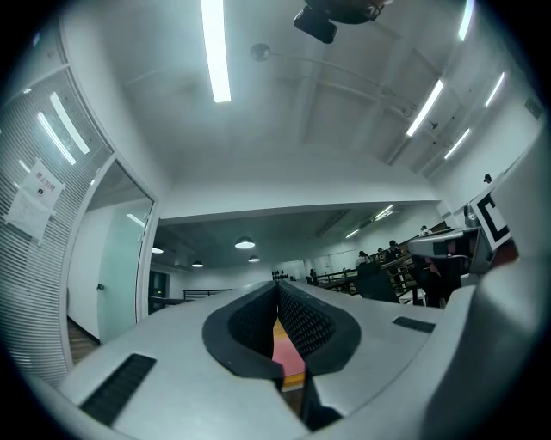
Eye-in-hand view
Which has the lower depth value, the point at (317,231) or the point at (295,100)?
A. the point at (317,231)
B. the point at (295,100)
B
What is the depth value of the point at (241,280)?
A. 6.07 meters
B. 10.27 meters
A
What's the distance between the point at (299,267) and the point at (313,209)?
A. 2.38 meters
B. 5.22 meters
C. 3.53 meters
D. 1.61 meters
B
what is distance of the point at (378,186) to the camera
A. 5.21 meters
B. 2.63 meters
B
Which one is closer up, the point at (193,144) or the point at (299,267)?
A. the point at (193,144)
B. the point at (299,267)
A
